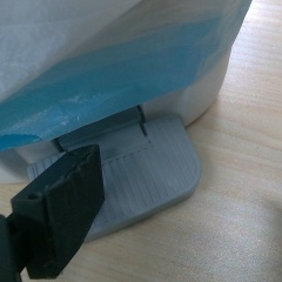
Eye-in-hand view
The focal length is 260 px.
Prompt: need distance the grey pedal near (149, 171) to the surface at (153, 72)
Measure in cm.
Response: 4.3 cm or so.

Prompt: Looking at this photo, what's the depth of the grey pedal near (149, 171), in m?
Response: It's about 0.114 m away.

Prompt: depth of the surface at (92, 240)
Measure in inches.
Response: Depth: 4.3 in.

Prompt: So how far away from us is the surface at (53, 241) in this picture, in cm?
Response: Close to 6.5 cm.

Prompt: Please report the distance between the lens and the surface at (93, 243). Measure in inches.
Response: About 4.3 in from the camera.

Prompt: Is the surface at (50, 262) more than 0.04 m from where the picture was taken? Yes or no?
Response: Yes.

